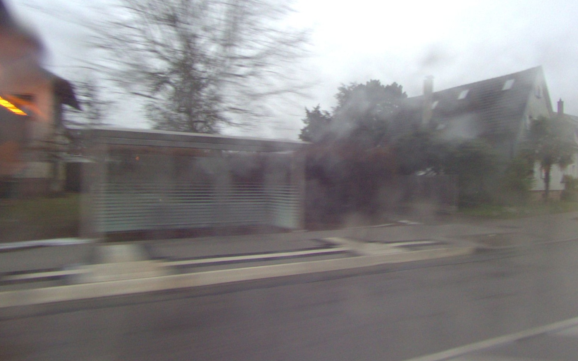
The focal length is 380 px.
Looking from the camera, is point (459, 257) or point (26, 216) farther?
point (26, 216)

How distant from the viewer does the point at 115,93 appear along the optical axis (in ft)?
42.3

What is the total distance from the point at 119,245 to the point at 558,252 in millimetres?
9868

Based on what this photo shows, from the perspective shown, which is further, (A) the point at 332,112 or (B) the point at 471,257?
(A) the point at 332,112

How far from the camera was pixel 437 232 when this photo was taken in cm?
1123

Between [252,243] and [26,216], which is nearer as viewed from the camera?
[252,243]

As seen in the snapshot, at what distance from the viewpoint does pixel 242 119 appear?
1408cm

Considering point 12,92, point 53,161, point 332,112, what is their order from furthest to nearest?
point 332,112 → point 12,92 → point 53,161

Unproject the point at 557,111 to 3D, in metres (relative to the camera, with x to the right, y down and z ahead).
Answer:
(16.32, -4.03, 22.71)

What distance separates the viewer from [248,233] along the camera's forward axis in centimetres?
1054

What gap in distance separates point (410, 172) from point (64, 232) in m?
17.2

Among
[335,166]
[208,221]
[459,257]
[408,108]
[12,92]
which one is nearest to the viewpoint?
[459,257]

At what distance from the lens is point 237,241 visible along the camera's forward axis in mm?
9074

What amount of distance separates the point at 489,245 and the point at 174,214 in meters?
7.92

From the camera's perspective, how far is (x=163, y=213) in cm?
946

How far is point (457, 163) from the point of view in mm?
18578

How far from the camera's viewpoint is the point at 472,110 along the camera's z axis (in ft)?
76.5

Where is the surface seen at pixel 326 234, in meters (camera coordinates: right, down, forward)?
(1.04, 1.42, 10.40)

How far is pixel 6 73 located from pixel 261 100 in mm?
15389

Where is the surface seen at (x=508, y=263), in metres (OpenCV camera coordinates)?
(4.35, 1.58, 7.47)

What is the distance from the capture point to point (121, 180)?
10285mm

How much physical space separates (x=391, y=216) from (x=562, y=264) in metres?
8.07

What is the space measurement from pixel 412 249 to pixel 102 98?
12.6 metres
